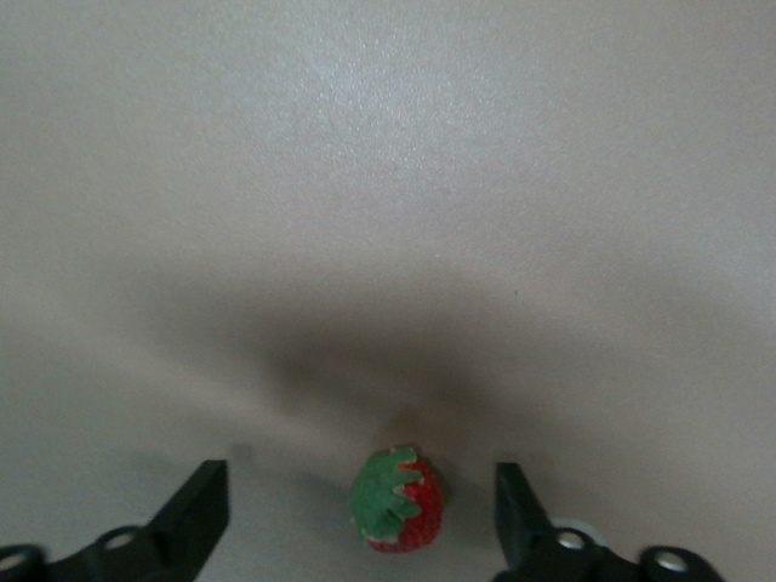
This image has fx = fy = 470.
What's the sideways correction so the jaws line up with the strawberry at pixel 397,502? 1.2 centimeters right
